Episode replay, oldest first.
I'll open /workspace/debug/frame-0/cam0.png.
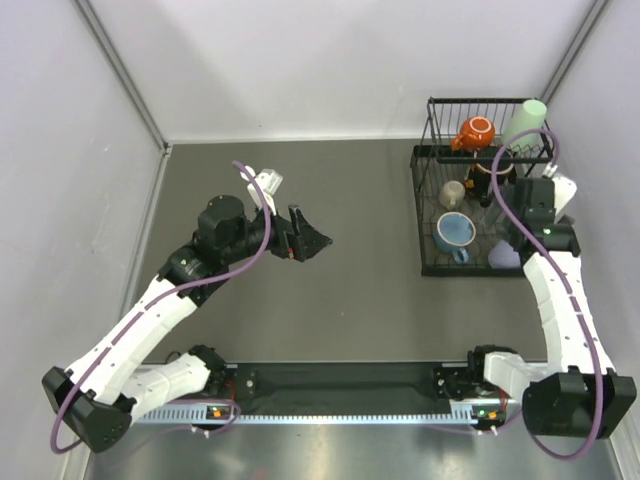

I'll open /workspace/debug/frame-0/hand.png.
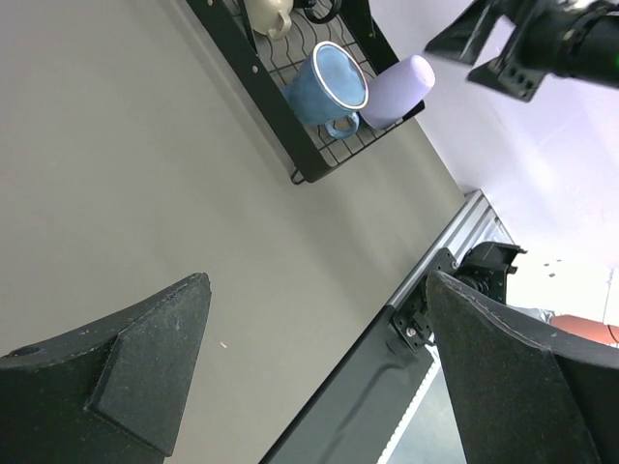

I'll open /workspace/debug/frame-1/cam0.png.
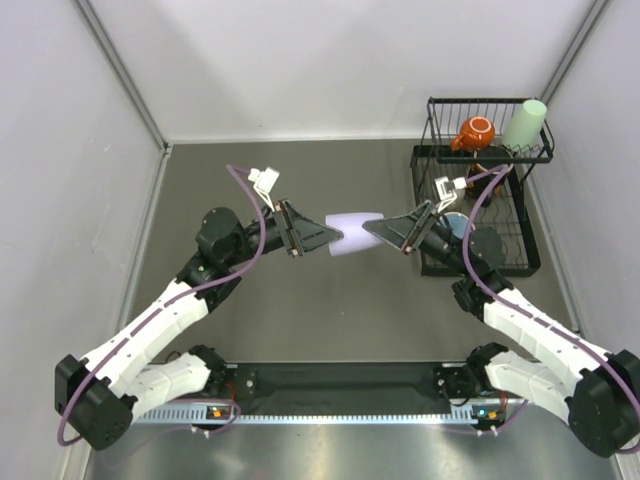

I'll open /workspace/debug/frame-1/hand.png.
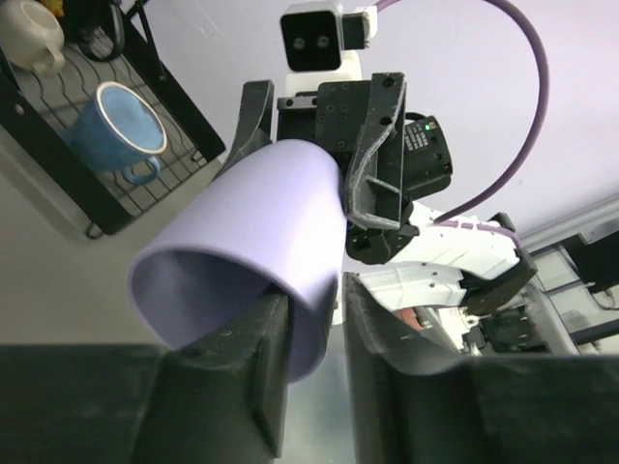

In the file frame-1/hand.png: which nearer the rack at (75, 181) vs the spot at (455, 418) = the spot at (455, 418)
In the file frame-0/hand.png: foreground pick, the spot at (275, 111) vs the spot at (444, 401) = the spot at (275, 111)
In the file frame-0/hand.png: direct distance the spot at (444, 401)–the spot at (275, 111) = 486 millimeters
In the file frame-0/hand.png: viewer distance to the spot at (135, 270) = 375 millimeters
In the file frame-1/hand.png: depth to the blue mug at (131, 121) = 443 millimeters
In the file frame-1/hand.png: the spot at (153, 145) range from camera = 459 millimeters
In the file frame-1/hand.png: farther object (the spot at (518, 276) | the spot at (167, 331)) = the spot at (518, 276)
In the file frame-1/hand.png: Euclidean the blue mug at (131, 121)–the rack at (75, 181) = 93 millimeters
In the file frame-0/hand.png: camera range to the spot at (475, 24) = 388 millimeters
